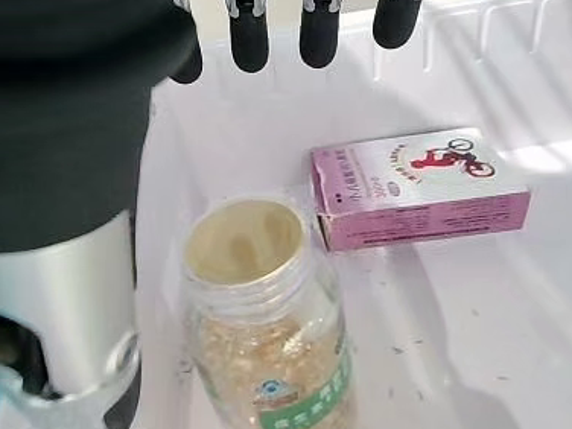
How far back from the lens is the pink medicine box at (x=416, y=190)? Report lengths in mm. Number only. 257
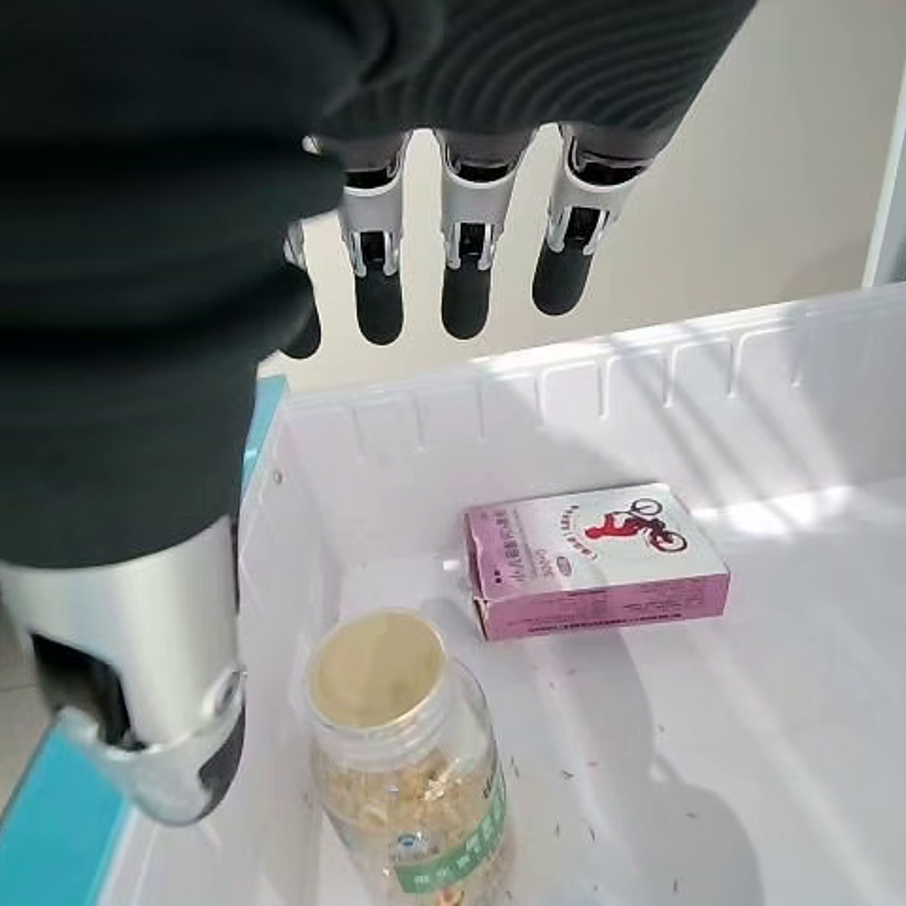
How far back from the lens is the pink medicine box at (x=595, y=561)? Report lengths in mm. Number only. 269
